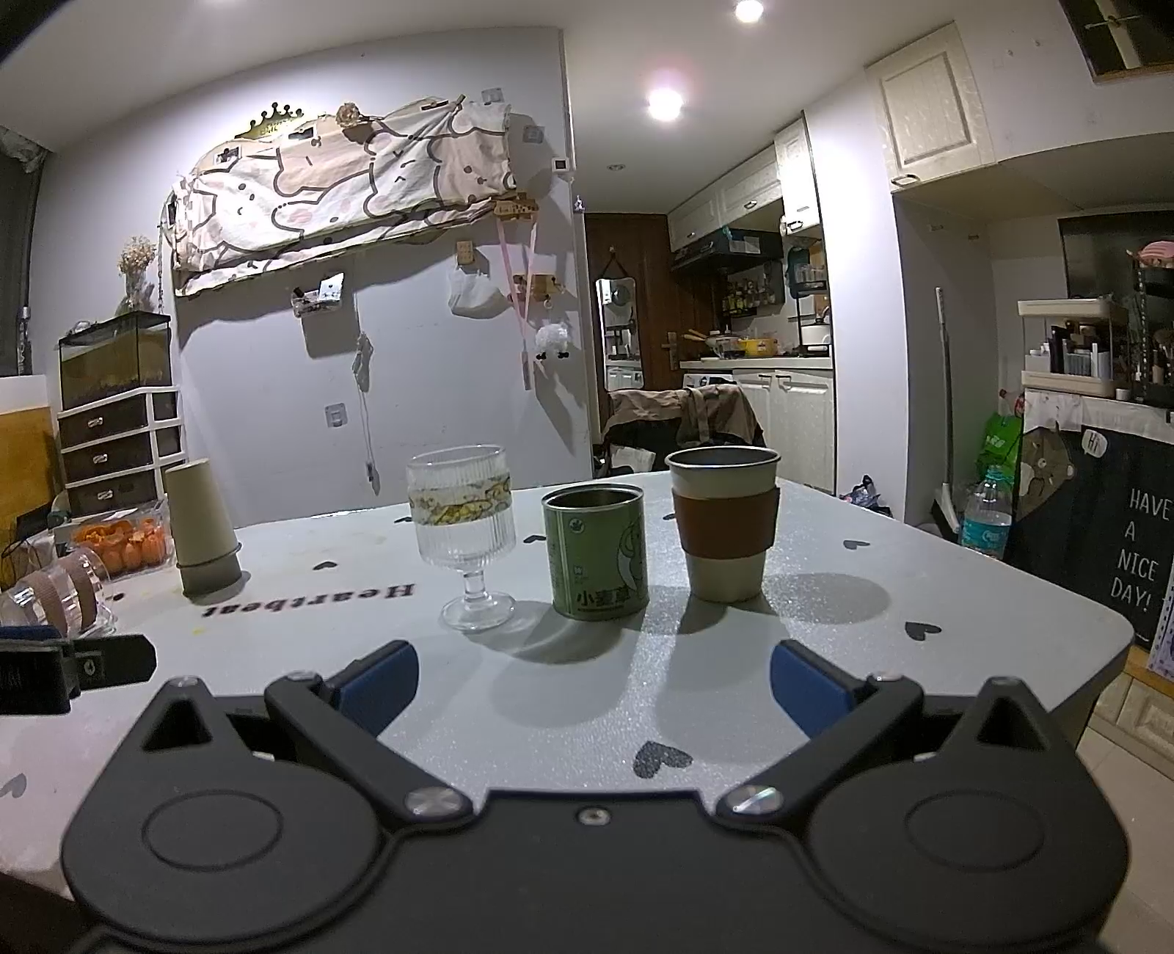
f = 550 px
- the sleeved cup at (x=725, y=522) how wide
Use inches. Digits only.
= 3
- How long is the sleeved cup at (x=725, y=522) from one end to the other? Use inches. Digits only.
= 5
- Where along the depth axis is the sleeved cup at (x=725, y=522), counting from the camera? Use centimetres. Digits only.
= 36
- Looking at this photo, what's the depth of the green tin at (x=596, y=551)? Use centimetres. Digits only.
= 36
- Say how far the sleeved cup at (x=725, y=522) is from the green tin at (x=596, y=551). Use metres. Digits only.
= 0.09
